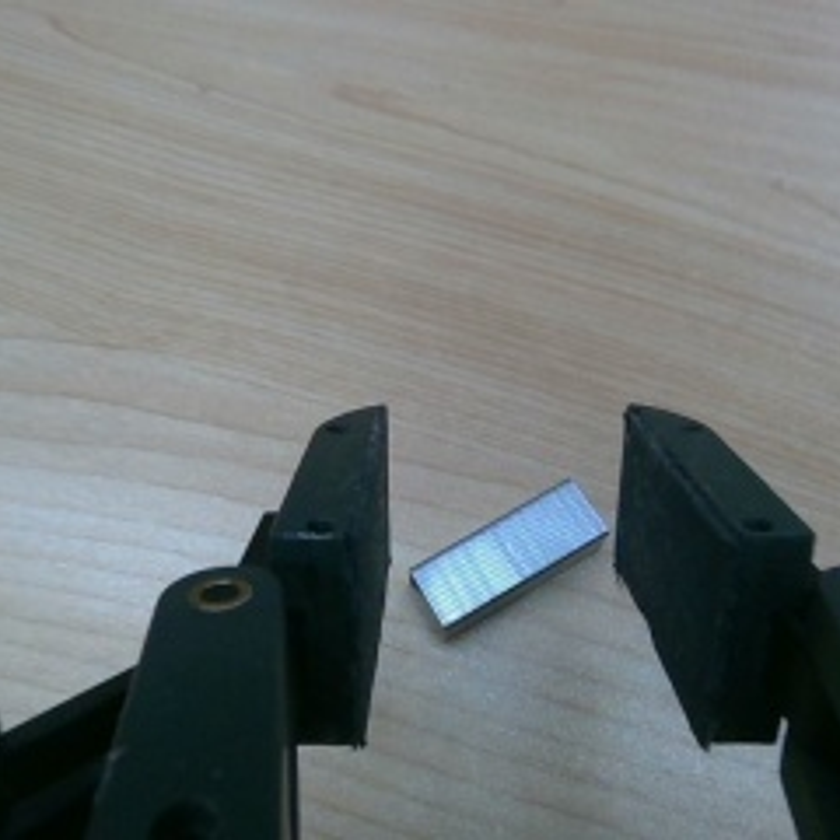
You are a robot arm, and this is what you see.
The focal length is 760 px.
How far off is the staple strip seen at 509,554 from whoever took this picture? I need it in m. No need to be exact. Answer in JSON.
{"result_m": 0.13}
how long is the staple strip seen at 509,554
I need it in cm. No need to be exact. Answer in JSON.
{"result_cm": 3}
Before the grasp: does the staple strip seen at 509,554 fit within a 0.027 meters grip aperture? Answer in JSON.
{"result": true}
